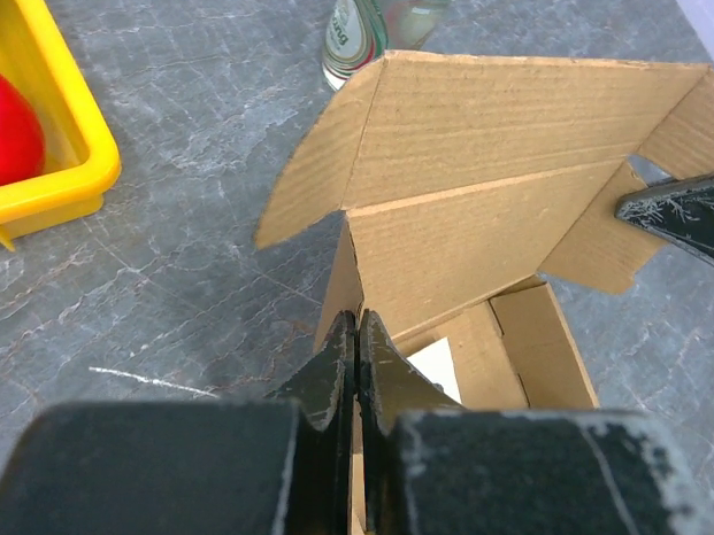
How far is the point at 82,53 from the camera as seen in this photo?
28.9 centimetres

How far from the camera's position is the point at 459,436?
0.032 metres

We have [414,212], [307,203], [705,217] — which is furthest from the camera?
[705,217]

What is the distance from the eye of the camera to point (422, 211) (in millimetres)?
160

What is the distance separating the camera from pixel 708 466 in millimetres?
366

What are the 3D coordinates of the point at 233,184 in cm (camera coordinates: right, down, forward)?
(-8.1, -5.5, 29.8)

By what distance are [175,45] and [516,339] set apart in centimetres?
31.7

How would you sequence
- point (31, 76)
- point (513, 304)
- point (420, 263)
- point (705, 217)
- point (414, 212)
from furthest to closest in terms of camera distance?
point (513, 304) → point (31, 76) → point (705, 217) → point (420, 263) → point (414, 212)

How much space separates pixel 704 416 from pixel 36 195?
0.503 meters

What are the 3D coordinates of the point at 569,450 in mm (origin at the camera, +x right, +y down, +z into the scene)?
(15, 13, 31)

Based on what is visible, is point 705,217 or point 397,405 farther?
point 705,217

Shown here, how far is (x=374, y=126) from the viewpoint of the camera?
11.6cm

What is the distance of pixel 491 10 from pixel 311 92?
233mm

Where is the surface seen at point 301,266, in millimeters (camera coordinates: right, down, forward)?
(-36, 0, 297)

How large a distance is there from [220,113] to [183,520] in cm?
31.7

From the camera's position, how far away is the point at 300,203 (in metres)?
0.121

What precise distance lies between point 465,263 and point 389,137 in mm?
109

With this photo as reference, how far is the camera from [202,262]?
27.7cm

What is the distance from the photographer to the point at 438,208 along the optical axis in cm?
16.5

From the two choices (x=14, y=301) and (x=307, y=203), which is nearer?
(x=307, y=203)

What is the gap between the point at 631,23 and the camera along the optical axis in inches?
20.69

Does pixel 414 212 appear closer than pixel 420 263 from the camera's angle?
Yes

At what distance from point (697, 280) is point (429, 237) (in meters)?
0.396
